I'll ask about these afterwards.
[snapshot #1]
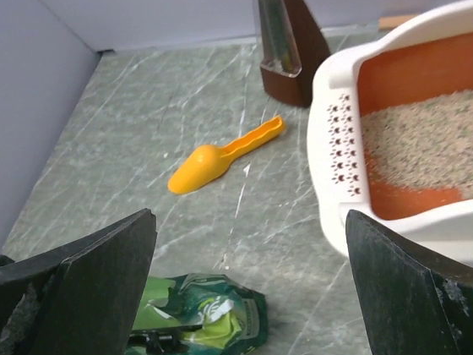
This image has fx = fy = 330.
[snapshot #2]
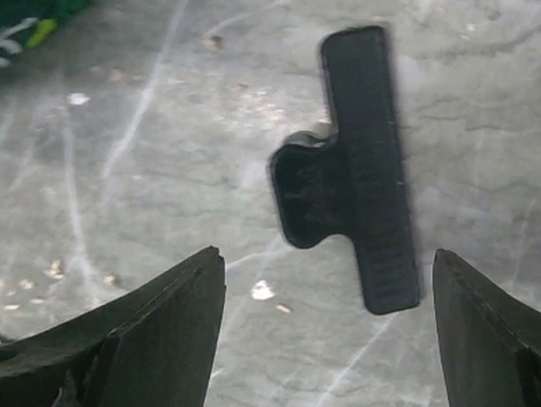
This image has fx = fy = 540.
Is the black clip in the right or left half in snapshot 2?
right
